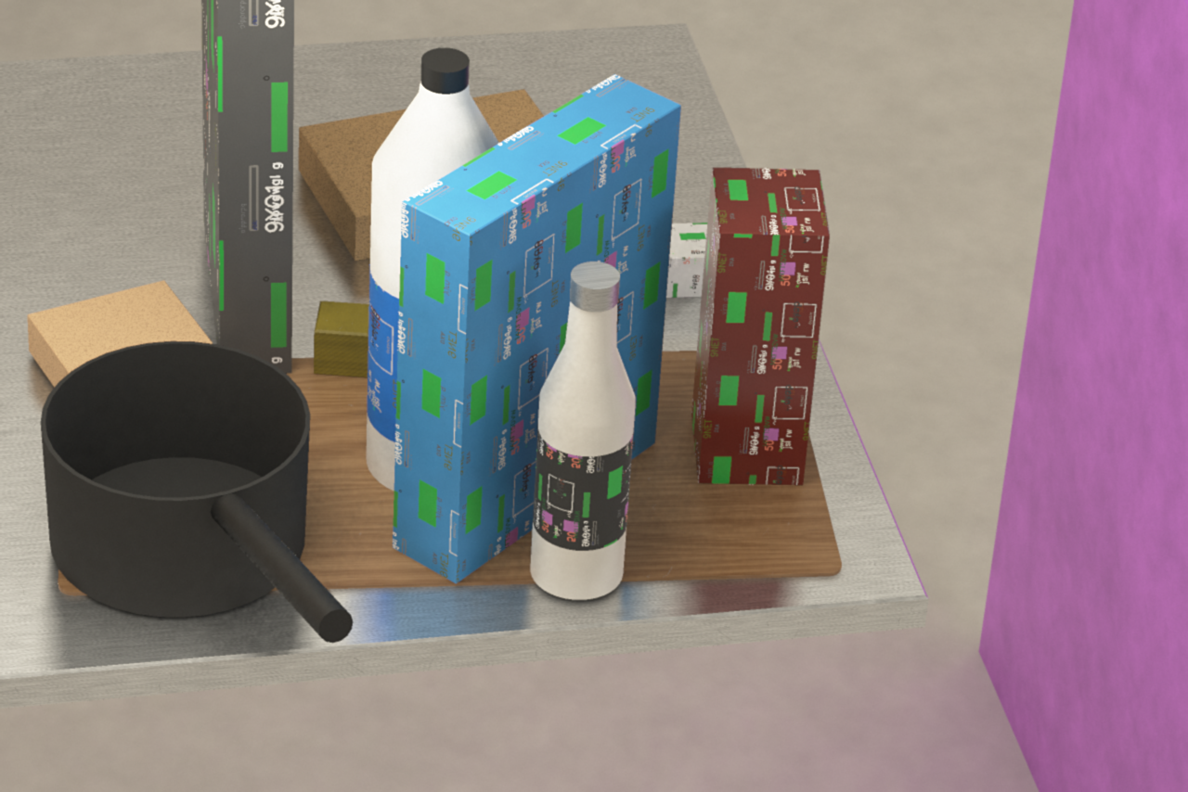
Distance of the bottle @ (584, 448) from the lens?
7.7 feet
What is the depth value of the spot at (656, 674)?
11.3 feet
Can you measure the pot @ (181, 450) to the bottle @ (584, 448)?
1.0 feet
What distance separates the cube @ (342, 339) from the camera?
8.5 feet
